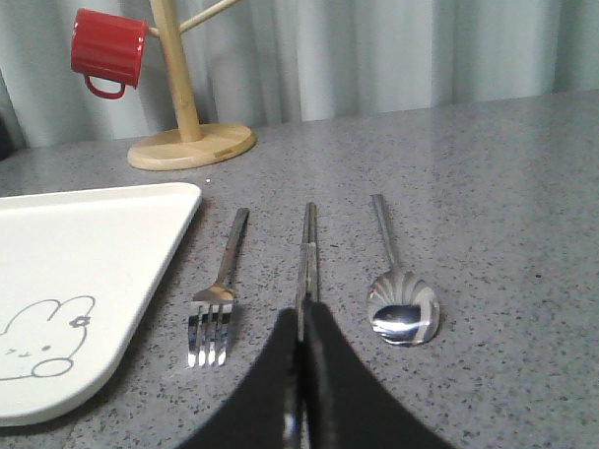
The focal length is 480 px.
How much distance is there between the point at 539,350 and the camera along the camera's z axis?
22.9cm

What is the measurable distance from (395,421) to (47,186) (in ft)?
1.724

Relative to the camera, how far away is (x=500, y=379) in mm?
216

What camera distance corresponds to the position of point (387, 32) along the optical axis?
606 mm

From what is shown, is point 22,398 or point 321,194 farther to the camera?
point 321,194

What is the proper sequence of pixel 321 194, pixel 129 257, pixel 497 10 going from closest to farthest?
pixel 129 257 → pixel 321 194 → pixel 497 10

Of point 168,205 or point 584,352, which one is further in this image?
point 168,205

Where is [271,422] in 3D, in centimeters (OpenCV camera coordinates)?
(-0.4, 2.8, 7.0)

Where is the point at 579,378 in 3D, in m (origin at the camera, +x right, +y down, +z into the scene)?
(0.120, 0.066, 0.212)

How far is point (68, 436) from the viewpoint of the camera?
21.2 centimetres

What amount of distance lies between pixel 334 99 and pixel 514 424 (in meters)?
0.510

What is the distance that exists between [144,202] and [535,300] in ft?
1.061

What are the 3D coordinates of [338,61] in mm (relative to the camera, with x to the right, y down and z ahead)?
(50, -210, 621)

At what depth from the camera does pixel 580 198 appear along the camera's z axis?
0.364 meters

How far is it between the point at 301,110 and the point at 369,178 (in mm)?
249

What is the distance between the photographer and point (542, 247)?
1.014ft

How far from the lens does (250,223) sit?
38.4cm

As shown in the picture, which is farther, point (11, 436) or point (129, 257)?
point (129, 257)

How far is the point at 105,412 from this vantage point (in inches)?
8.76

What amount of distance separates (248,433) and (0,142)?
69.4 cm

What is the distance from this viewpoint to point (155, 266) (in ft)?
1.099

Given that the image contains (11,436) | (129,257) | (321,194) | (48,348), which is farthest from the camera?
(321,194)

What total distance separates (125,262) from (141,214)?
8.3 cm
